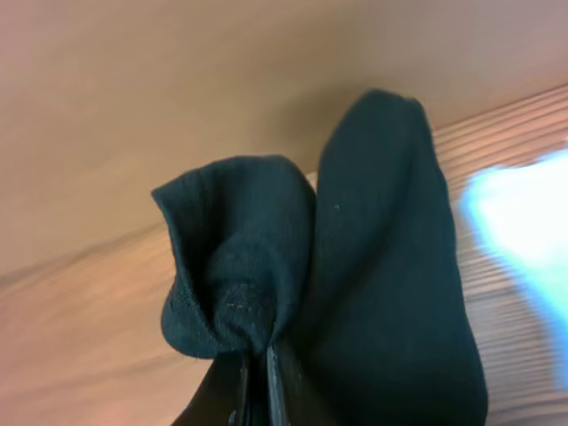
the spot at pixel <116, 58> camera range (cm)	25.4
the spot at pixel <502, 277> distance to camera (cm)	33.8
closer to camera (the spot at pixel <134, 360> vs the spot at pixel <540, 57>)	spot at pixel <540, 57>
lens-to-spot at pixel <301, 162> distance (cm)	41.2
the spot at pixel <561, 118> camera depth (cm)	37.1
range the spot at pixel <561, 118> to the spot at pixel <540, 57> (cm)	6.7
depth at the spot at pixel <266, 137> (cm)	36.4
